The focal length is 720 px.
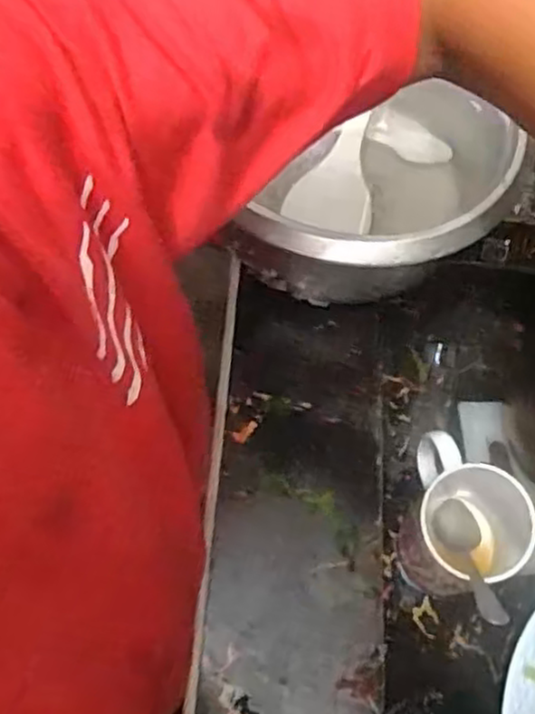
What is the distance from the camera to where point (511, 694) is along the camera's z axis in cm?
47.5

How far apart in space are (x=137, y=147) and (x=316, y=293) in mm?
283

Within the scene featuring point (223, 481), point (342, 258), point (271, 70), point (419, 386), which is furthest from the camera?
point (419, 386)

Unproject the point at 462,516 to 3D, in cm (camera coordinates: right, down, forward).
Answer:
(15.9, 12.8, 56.3)

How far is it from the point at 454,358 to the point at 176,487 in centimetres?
35.7

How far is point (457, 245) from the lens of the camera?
1.481 feet

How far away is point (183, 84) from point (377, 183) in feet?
1.11

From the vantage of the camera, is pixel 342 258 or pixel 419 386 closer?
pixel 342 258

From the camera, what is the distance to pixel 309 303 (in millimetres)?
560

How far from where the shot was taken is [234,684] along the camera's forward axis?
45.2 centimetres

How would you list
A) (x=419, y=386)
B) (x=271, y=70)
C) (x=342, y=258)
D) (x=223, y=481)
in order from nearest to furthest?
(x=271, y=70) < (x=342, y=258) < (x=223, y=481) < (x=419, y=386)

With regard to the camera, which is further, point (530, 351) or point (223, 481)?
point (530, 351)

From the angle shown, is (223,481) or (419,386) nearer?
(223,481)

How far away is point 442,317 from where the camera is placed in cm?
66.5

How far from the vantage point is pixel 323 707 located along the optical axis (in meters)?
0.45

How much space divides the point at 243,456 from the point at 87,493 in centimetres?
22.8

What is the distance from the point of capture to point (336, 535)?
0.49m

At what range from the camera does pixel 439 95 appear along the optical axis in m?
0.57

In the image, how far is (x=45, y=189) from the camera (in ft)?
0.86

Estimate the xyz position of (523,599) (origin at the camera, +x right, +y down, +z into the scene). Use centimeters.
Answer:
(20.3, 19.0, 54.4)

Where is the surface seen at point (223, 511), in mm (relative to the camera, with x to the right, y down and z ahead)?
(-27, 105, 498)

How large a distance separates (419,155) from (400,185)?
30 millimetres

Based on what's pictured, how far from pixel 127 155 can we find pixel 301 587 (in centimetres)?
30.9
